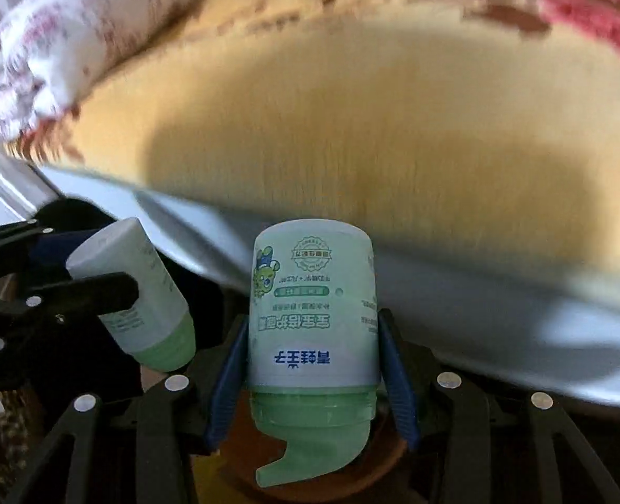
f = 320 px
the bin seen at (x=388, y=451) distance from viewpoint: 29.6 centimeters
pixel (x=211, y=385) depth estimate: 7.8 centimeters
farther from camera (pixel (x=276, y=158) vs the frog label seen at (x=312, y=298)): pixel (x=276, y=158)
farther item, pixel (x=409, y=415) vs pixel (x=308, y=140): pixel (x=308, y=140)
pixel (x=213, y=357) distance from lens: 8.9 centimeters
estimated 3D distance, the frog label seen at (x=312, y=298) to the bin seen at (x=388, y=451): 29.8 centimeters
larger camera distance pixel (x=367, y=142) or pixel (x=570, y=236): pixel (x=367, y=142)
